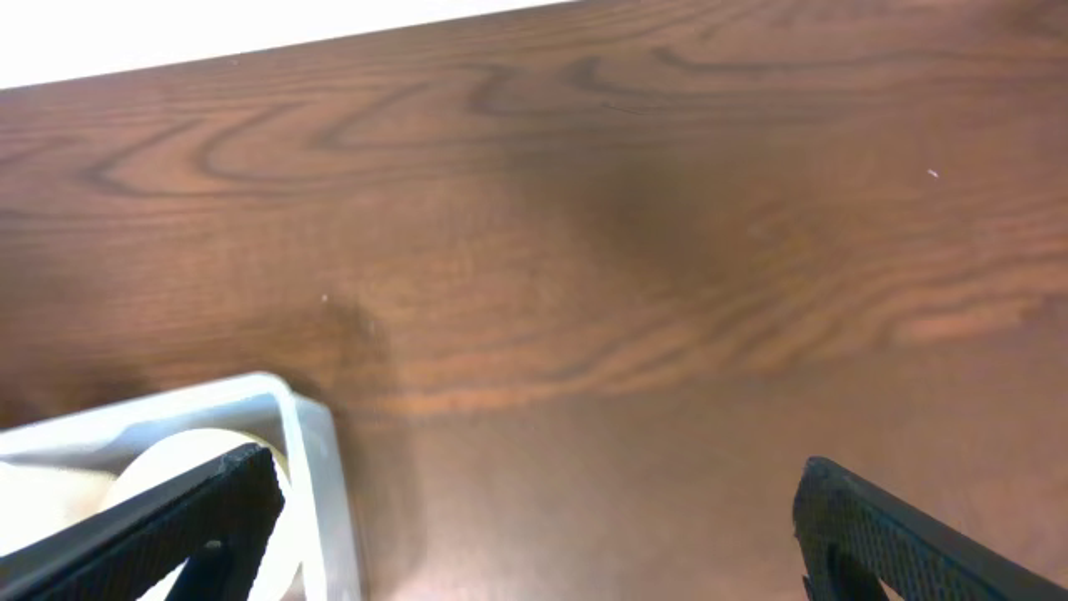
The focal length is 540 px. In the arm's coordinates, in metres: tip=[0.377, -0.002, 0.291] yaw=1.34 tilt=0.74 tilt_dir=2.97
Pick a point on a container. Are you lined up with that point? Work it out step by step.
Container: pixel (94, 439)
Spot straight below the gripper: (551, 480)
Offset right in the picture ≈ -0.264 m
Offset up in the picture ≈ 0.019 m
Picture right, in the arm's axes = (cos(yaw), sin(yaw)) = (cos(1.34), sin(1.34)) = (0.229, 0.973)
Picture up, in the arm's axes = (-sin(yaw), cos(yaw)) = (-0.973, 0.229)
Move = offset right × picture right + offset up × picture up = -0.264 × (0.229, 0.973) + 0.019 × (-0.973, 0.229) = (-0.079, -0.253) m
Goal = tip + move = (0.377, -0.002) + (-0.079, -0.253) = (0.298, -0.255) m
Distance to move = √((-0.079)² + (-0.253)²) = 0.265 m
Lined up (within 0.02 m)? 0.265 ≥ 0.02, so no
